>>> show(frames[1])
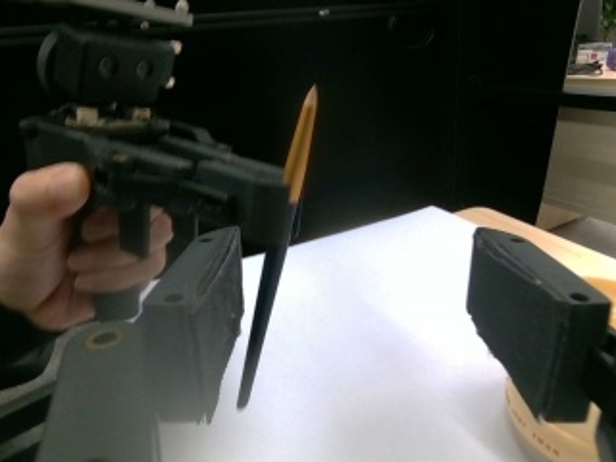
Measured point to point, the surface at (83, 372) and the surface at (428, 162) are 66.6 inches apart.
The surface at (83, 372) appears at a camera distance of 2.4 inches.
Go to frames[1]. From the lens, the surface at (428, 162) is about 64.8 inches away.
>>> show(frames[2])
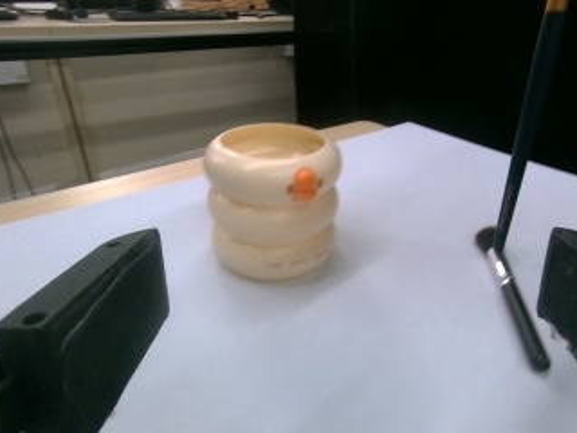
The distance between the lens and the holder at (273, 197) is 10.2 inches.
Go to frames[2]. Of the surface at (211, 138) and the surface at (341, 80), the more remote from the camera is the surface at (211, 138).
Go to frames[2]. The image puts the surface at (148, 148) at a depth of 62.8 inches.
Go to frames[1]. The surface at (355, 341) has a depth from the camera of 15.7 inches.
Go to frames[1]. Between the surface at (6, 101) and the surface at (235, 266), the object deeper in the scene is the surface at (6, 101).
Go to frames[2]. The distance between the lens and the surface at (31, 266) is 12.6 inches.
